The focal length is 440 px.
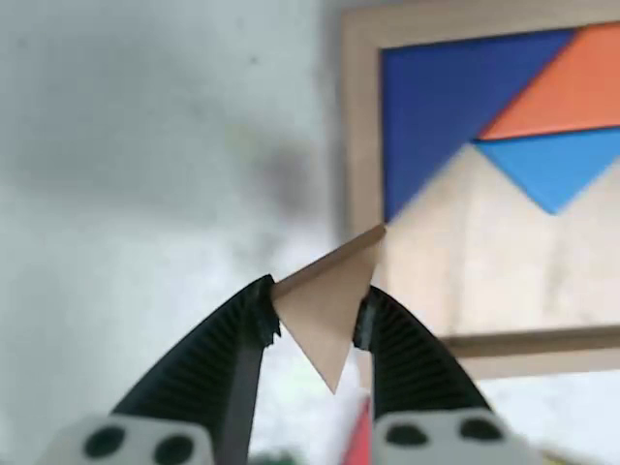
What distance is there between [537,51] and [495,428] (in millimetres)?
94

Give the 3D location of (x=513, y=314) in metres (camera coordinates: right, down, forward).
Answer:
(0.068, 0.029, 0.155)

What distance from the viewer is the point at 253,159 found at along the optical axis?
0.423ft

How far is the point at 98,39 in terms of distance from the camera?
0.114 metres

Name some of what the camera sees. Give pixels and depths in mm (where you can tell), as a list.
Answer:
- dark blue triangle (446, 107): 120 mm
- orange triangle (572, 87): 118 mm
- small pale tan triangle (327, 281)
- light blue triangle (552, 165): 126 mm
- square wooden tray (358, 126): 122 mm

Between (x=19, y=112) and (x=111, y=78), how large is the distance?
0.093ft

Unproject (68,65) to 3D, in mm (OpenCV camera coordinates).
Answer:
(-67, -45, 116)

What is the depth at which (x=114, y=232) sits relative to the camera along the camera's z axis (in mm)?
138

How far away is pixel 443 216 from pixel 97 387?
0.138 m

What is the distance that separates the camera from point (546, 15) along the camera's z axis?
0.377ft

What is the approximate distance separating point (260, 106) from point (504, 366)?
0.406ft

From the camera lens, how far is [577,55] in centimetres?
11.6

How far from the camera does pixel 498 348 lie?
0.516 feet

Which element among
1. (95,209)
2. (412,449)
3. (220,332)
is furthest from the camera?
(95,209)

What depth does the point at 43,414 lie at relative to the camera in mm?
165

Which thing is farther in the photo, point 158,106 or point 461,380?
point 158,106

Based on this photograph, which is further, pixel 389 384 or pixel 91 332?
pixel 91 332

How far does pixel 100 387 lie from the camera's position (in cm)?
16.1
